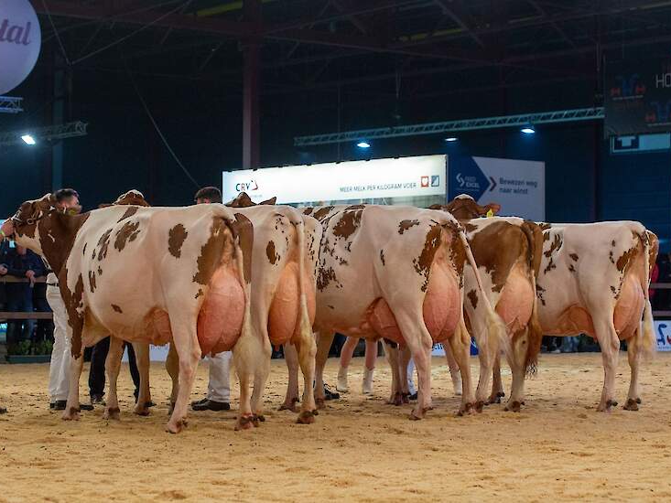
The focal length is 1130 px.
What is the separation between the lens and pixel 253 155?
24605 mm

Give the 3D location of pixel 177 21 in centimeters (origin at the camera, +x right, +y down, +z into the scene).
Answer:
(-338, -491, 2405)

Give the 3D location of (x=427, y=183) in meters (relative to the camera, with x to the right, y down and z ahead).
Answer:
(1.63, -1.21, 20.17)

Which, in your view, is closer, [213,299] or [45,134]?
[213,299]

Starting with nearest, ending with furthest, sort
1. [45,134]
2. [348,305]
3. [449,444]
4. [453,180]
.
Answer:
[449,444], [348,305], [453,180], [45,134]

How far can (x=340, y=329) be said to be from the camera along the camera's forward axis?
10144mm

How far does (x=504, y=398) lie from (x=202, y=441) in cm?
438

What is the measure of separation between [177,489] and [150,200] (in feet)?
91.6

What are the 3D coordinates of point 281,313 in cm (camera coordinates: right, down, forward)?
(-44, 50, 912)

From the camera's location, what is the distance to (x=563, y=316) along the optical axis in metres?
10.9

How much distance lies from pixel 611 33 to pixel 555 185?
23.1ft

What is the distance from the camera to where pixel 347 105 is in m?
37.9

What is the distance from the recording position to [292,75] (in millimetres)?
35447

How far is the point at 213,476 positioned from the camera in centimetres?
663

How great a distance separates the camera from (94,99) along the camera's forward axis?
35.3m

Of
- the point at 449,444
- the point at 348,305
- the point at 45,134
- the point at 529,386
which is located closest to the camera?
the point at 449,444

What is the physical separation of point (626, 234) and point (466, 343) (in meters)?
1.90

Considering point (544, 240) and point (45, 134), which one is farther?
point (45, 134)

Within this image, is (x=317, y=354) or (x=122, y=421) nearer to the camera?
(x=122, y=421)

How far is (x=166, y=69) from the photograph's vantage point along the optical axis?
35.5 m

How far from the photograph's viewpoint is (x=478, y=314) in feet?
33.8

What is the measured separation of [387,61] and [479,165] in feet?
49.3

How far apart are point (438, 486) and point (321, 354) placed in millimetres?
4686
